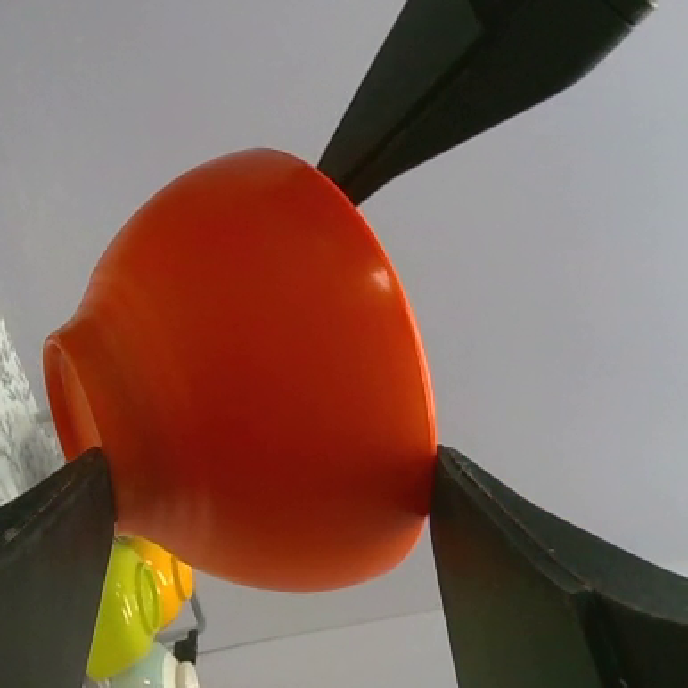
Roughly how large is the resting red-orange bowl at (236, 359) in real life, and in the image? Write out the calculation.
Physical size ≈ 9.2 cm
Edge pixels: (171, 182), (307, 589)
Size in pixels = sqrt((307 - 171)^2 + (589 - 182)^2) = 429 px
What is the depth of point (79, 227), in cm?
64.3
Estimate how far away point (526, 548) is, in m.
0.089
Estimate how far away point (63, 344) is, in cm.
14.4
